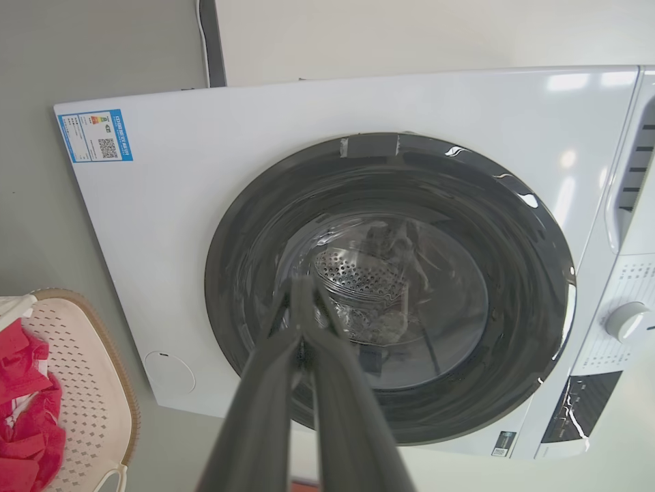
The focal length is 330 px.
- distance camera to the spot at pixel (175, 458): 0.76 meters.
- distance camera to the spot at pixel (131, 373): 0.63 meters.
- distance camera to the spot at pixel (647, 204): 0.38 meters.
- distance camera to the spot at pixel (325, 187): 0.42 meters.
- distance camera to the spot at pixel (475, 365): 0.47 meters.
- distance camera to the spot at pixel (221, 145): 0.43 meters.
- lens-to-spot at pixel (406, 173) distance: 0.39 meters.
